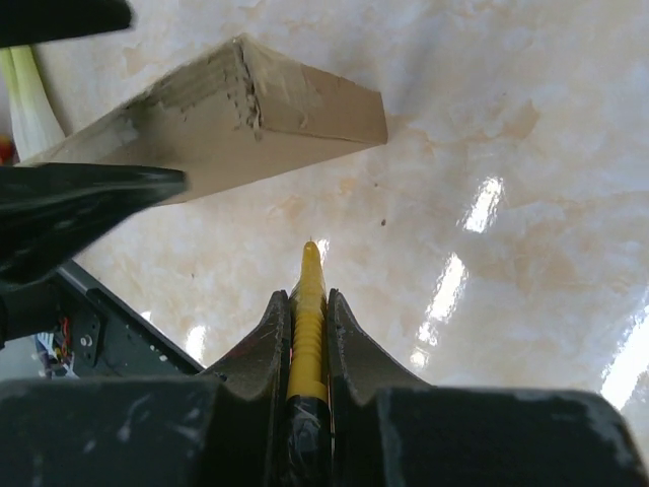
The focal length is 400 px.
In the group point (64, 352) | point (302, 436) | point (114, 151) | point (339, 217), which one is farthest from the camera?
point (64, 352)

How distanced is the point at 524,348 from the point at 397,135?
0.487ft

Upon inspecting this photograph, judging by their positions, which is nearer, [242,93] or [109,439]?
[109,439]

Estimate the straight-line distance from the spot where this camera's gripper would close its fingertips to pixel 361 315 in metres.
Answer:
0.14

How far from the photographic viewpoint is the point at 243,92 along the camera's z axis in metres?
0.15

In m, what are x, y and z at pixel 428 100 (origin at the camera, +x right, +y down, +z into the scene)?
(0.063, -0.088, 0.240)

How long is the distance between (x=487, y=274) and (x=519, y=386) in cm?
6.7

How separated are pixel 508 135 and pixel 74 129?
0.45 meters

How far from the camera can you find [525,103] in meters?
0.21

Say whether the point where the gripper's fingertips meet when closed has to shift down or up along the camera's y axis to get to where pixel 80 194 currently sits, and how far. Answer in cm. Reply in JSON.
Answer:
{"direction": "up", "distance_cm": 3.9}

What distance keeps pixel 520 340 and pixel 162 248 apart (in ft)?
1.04

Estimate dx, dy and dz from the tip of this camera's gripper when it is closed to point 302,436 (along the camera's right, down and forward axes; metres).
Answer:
(-0.001, 0.017, -0.071)

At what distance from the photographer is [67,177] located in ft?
0.44

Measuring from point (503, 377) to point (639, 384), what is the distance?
0.211 feet

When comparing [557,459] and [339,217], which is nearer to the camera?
[557,459]

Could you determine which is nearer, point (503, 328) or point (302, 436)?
point (302, 436)

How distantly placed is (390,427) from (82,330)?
522 mm

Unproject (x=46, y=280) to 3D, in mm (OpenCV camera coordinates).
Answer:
(-336, 41, 474)

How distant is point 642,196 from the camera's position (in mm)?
192

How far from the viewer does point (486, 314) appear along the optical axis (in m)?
0.23

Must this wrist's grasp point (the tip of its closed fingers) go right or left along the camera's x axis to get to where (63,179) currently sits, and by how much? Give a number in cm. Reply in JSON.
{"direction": "left", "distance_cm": 8.5}

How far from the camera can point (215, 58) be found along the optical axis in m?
0.15

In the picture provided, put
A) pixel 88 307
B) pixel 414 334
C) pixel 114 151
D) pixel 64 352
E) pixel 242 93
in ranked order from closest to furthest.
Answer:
pixel 242 93 → pixel 114 151 → pixel 414 334 → pixel 88 307 → pixel 64 352

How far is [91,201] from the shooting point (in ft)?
0.48

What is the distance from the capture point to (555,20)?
0.20 meters

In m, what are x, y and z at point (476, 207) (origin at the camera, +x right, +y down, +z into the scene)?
(0.089, -0.023, 0.232)

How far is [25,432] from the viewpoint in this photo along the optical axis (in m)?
0.03
